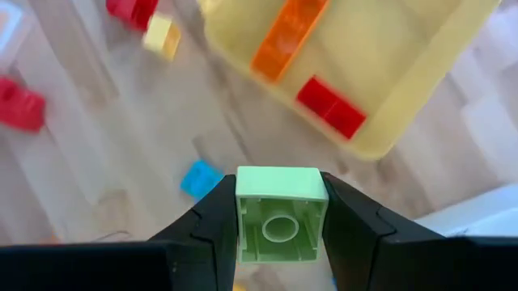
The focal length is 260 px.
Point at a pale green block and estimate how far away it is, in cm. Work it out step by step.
Location: (282, 214)
Opposite edges: (281, 167), (283, 262)
Span in pixels = √((283 - 281)² + (262 - 167)²) = 95 px
Real span ≈ 3.5 cm
Depth = focal length · real span / span in pixels = 260 · 3.5 / 95 = 9.6 cm
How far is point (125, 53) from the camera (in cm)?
28.8
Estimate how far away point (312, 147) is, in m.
0.281
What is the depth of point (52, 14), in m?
0.290
